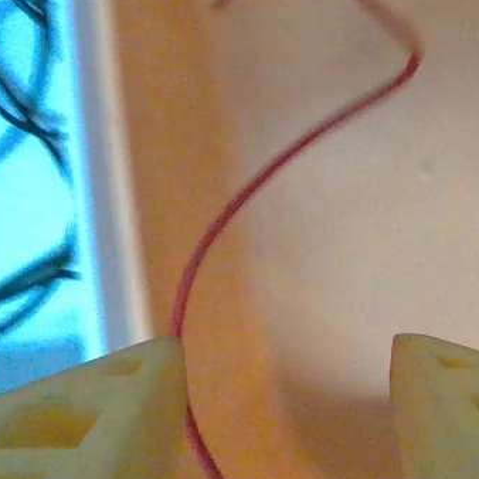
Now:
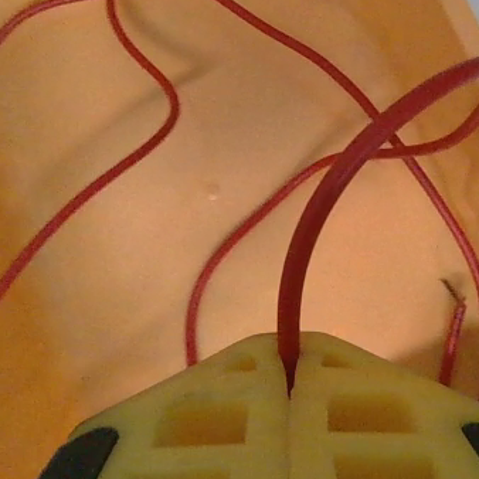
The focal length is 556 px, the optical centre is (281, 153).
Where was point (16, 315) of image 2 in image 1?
[224, 254]
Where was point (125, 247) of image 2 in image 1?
[327, 209]
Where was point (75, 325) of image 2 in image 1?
[270, 274]
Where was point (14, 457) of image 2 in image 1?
[221, 382]
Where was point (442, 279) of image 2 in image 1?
out of view
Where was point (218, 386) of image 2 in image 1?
on the gripper
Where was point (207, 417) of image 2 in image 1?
on the gripper
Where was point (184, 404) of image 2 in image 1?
on the gripper
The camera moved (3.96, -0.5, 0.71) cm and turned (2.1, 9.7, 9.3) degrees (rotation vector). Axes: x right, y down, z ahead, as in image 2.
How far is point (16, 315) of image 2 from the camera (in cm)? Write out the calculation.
Match in image 1: (224, 254)
Lens distortion: small
Corrected for the turn = (224, 254) rotated by (-2.1, -9.7, -9.3) degrees = (146, 295)
Disparity in x = 146 - 16 = 130 px
Pixels from centre = 146 - 281 = -135 px
Depth = (focal length * move right - pixels from centre * move ahead) / disparity = (556 * 3.96 - (-135) * 0.71) / 130 = (2201.76 - (-95.85)) / 130 = 2297.61 / 130 = 17.7 cm
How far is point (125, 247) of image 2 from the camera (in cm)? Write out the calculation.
Match in image 1: (327, 209)
Lens distortion: small
Corrected for the turn = (327, 209) rotated by (-2.1, -9.7, -9.3) degrees = (243, 229)
Disparity in x = 243 - 125 = 118 px
Pixels from centre = 243 - 281 = -38 px
Depth = (focal length * move right - pixels from centre * move ahead) / disparity = (556 * 3.96 - (-38) * 0.71) / 118 = (2201.76 - (-26.98)) / 118 = 2228.74 / 118 = 18.9 cm
